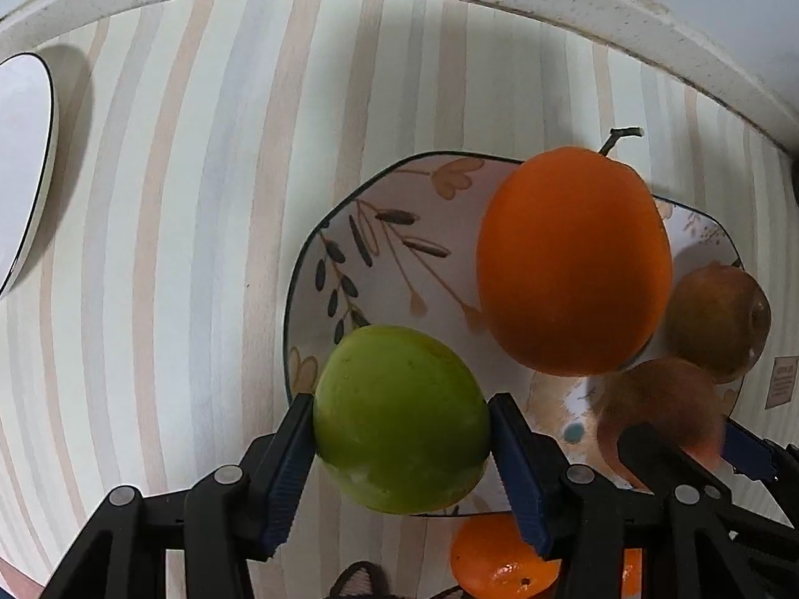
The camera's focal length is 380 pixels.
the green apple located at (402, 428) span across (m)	0.05
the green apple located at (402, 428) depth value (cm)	9
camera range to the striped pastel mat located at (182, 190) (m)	0.16
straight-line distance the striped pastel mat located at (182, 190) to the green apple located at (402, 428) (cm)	15
